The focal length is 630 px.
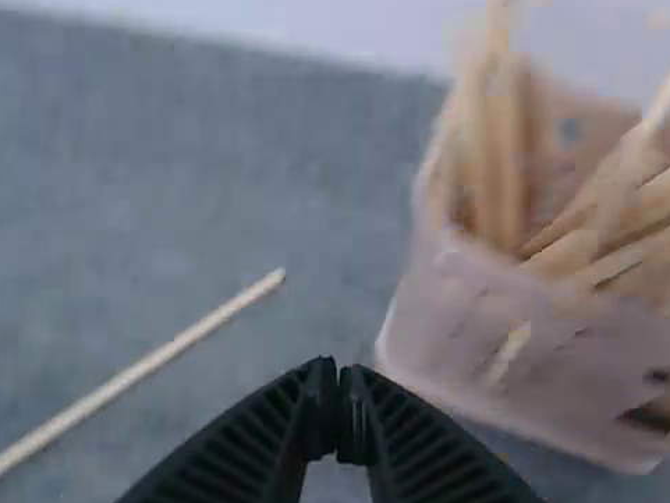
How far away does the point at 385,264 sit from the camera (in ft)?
1.09

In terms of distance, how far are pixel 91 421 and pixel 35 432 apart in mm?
25

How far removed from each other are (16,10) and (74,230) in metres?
0.16

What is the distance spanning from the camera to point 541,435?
295 millimetres

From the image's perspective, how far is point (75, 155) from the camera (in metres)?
0.36

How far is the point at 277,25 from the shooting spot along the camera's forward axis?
401mm

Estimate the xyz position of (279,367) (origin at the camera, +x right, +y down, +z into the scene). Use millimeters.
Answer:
(-27, 56, 309)

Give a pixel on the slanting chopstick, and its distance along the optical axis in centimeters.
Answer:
[124,385], 30.6 centimeters

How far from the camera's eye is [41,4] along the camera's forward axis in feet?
1.32

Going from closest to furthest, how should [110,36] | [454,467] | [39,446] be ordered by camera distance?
[454,467]
[39,446]
[110,36]

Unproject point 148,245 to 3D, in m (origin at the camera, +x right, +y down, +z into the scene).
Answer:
(-0.097, -0.003, 0.334)

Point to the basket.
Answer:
[541,365]

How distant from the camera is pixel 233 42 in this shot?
1.280 ft

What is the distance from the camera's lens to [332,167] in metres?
0.35

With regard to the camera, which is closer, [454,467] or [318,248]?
[454,467]

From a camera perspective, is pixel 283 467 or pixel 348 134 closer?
pixel 283 467

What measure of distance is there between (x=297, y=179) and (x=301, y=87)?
0.206 feet

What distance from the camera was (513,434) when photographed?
29.8 centimetres

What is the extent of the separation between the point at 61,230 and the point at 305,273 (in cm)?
12.9
